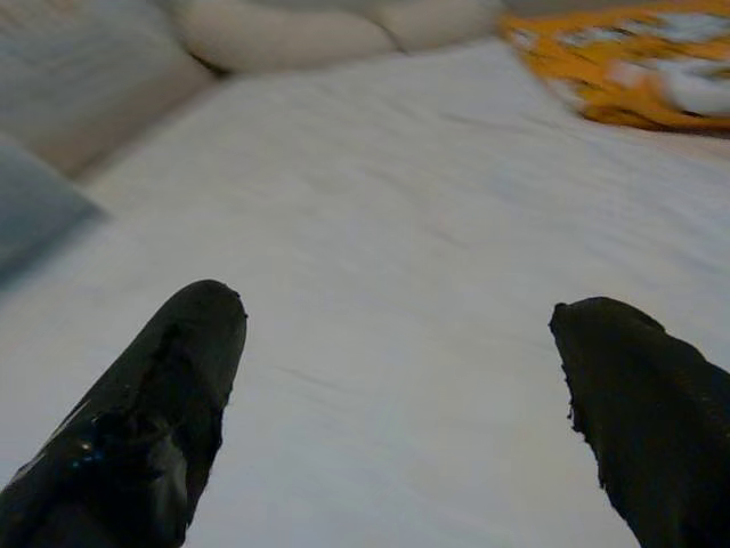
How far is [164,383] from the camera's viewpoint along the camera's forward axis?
0.221ft

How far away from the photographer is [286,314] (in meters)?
0.38

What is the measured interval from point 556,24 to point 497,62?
226 mm

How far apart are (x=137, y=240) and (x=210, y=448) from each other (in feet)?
1.64

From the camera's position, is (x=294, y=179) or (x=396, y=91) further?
(x=396, y=91)

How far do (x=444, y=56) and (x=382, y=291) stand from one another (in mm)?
743

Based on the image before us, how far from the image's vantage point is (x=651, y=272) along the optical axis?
0.34 metres

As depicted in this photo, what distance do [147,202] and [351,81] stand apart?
0.50 m

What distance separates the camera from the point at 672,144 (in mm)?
497

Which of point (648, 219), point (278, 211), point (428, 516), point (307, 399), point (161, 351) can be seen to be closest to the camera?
point (161, 351)

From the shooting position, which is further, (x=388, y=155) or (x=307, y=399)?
(x=388, y=155)

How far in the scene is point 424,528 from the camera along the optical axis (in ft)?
0.74

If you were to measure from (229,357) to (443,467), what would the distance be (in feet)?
0.63

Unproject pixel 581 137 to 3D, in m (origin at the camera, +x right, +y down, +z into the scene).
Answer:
(0.263, -0.160, 0.549)

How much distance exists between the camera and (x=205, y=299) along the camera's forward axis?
3.70 inches

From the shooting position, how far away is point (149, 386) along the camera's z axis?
0.07 meters

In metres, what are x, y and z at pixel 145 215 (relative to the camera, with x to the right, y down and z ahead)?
(-0.266, -0.068, 0.566)

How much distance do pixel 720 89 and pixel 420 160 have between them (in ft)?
1.04

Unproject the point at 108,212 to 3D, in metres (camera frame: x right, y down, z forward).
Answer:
(-0.321, -0.074, 0.584)

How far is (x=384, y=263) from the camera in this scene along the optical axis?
1.346 ft

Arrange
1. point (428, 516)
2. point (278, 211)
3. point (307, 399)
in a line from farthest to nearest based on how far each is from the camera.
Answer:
point (278, 211) > point (307, 399) > point (428, 516)

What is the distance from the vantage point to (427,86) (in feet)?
2.72
